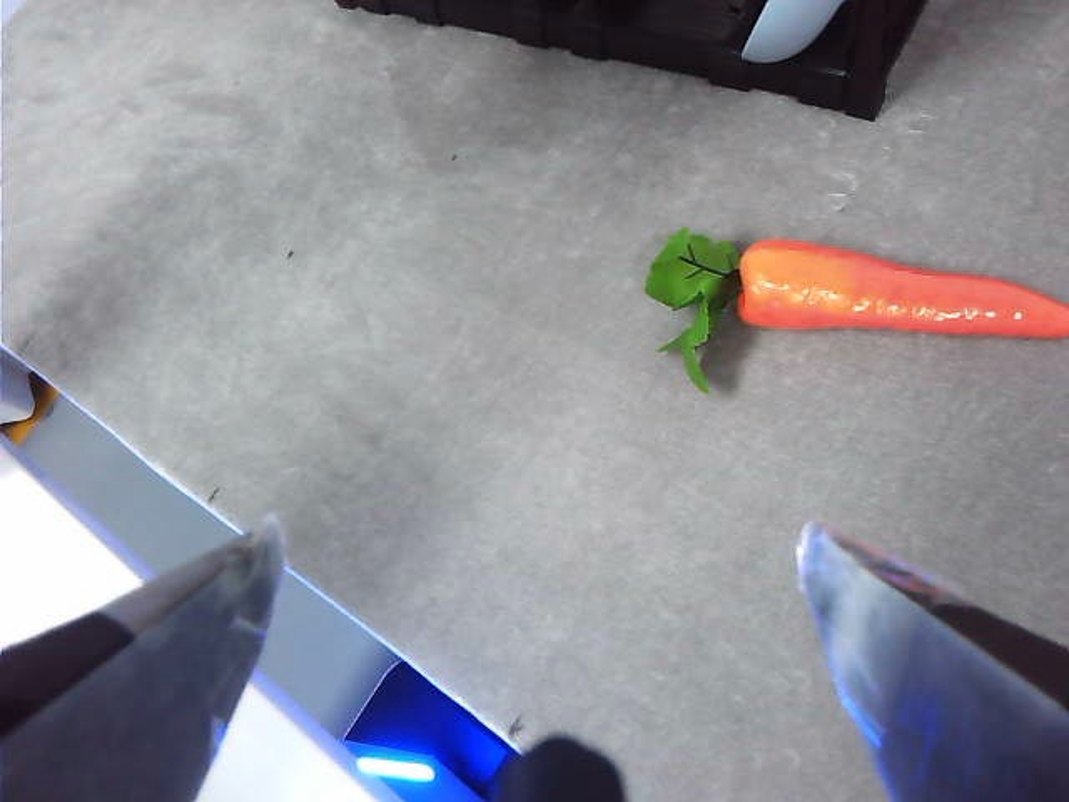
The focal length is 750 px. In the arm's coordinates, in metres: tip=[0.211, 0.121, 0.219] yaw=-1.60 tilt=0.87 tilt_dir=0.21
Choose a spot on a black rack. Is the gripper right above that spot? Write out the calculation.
Black rack: pixel (695, 37)
Spot straight below the gripper: (676, 682)
Gap right in the picture ~ 0.036 m
Gap up in the picture ~ 0.328 m
Picture right, in the arm's axes = (cos(yaw), sin(yaw)) = (cos(-1.60), sin(-1.60)) = (-0.029, -1.000)
Picture up, in the arm's axes = (-sin(yaw), cos(yaw)) = (1.000, -0.029)
Move = gap right * picture right + gap up * picture up = 0.036 * (-0.029, -1.000) + 0.328 * (1.000, -0.029) = (0.327, -0.046) m
Goal = tip + move = (0.211, 0.121) + (0.327, -0.046) = (0.538, 0.075) m
Length of the move = sqrt(0.327**2 + (-0.046)**2) = 0.330 m
Lined up (within 0.02 m)? 0.330 >= 0.02, so no
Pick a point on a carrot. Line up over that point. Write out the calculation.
Carrot: pixel (799, 284)
Spot straight below the gripper: (676, 682)
Gap right in the picture ~ 0.068 m
Gap up in the picture ~ 0.157 m
Picture right, in the arm's axes = (cos(yaw), sin(yaw)) = (cos(-1.60), sin(-1.60)) = (-0.029, -1.000)
Picture up, in the arm's axes = (-sin(yaw), cos(yaw)) = (1.000, -0.029)
Move = gap right * picture right + gap up * picture up = 0.068 * (-0.029, -1.000) + 0.157 * (1.000, -0.029) = (0.155, -0.073) m
Goal = tip + move = (0.211, 0.121) + (0.155, -0.073) = (0.366, 0.048) m
Length of the move = sqrt(0.155**2 + (-0.073)**2) = 0.171 m
Lined up already (within 0.02 m)? 0.171 >= 0.02, so no
